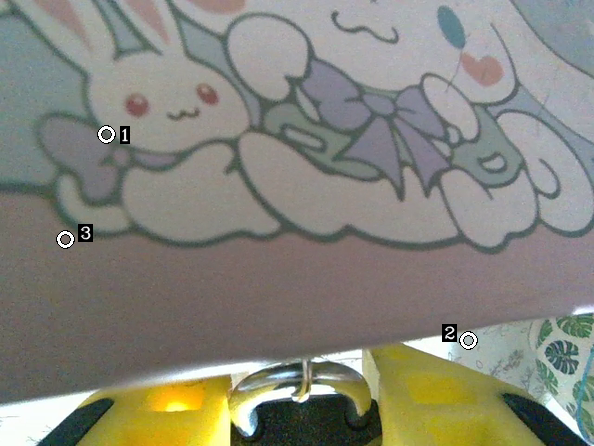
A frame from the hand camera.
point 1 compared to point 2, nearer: point 1
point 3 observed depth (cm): 5
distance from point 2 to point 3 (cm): 26
